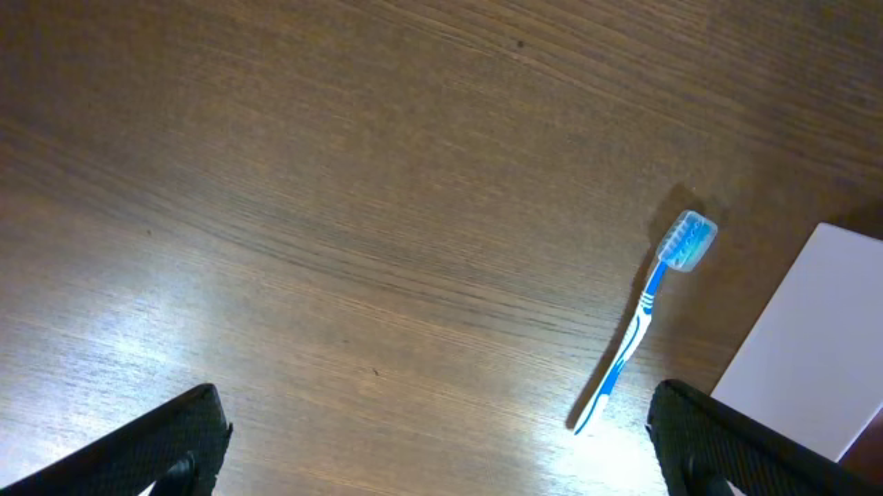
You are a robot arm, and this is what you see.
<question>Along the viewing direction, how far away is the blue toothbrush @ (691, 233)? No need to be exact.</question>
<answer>278 millimeters.</answer>
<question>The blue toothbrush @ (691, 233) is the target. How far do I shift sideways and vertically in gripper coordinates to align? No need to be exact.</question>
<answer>Right: 155 millimeters; down: 42 millimeters.</answer>
